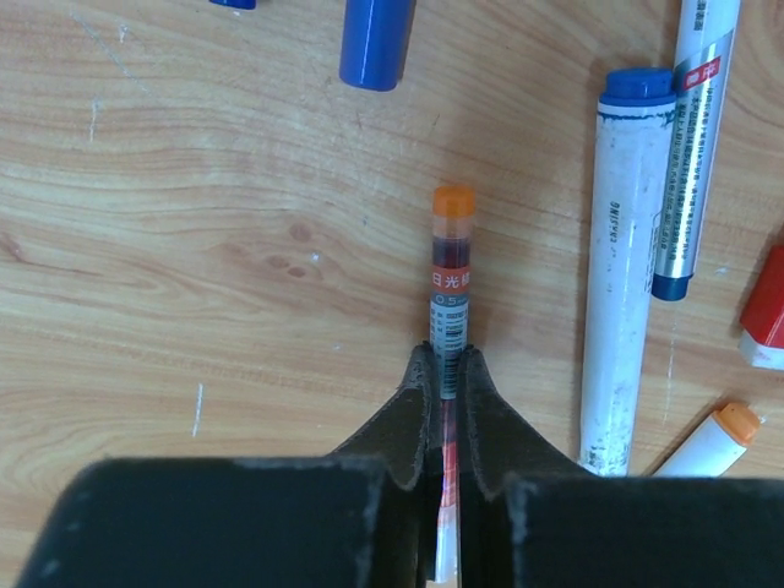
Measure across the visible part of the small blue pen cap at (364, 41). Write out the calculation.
Actual span ≈ 1.2 cm
Opposite edges: (343, 38), (405, 47)
Span in pixels = √((405 − 343)² + (47 − 38)²) = 63 px
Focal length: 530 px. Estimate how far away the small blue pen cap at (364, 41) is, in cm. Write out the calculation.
Distance = focal length × actual span / span in pixels = 530 × 1.2 / 63 = 10.1 cm
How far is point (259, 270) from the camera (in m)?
0.139
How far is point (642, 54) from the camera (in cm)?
11.2
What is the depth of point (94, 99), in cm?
11.9
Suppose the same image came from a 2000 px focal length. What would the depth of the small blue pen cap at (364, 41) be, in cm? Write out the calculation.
Distance = focal length × actual span / span in pixels = 2000 × 1.2 / 63 = 38.1 cm
